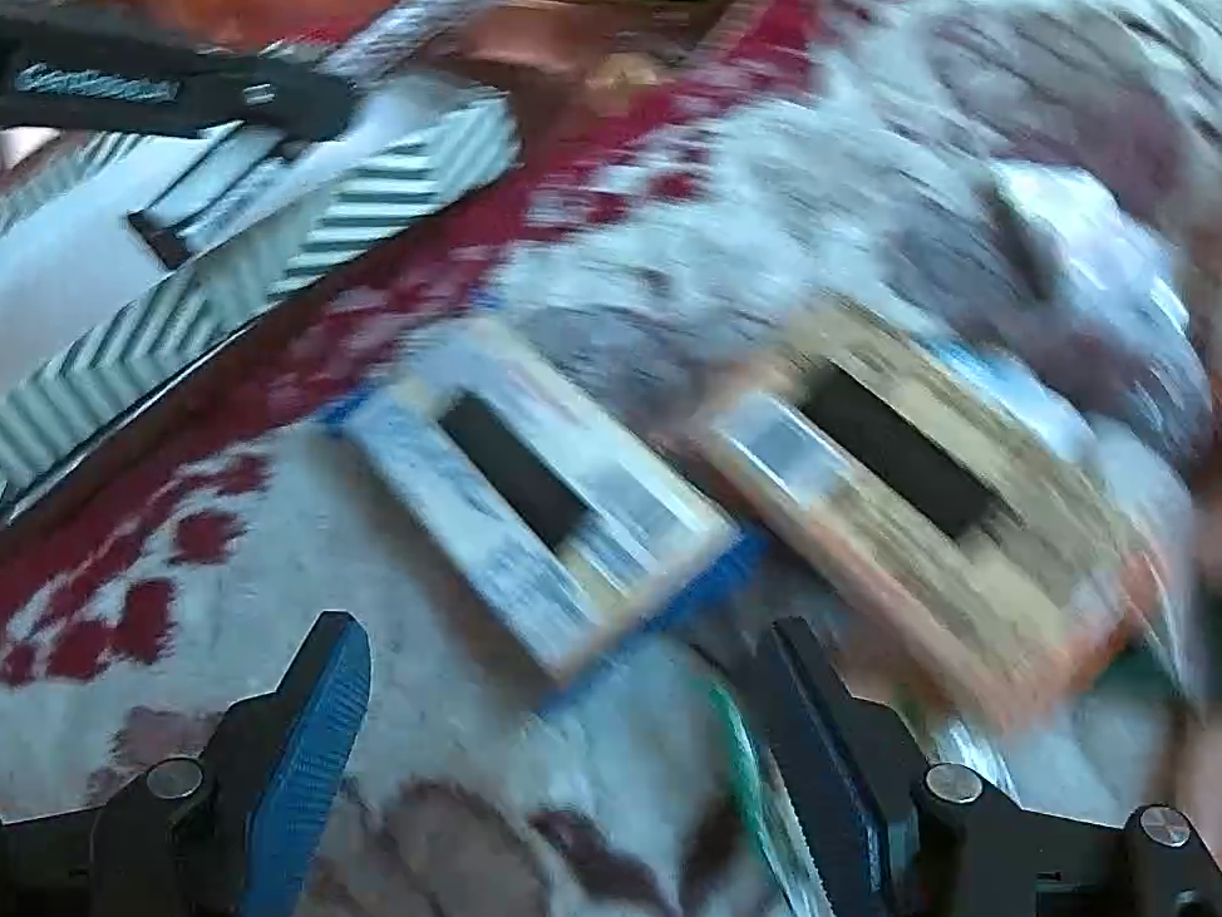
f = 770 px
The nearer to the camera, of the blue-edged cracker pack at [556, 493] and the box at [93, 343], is the blue-edged cracker pack.
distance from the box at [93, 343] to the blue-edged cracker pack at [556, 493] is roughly 17.2 cm
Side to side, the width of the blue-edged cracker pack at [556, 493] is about 5.4 cm.
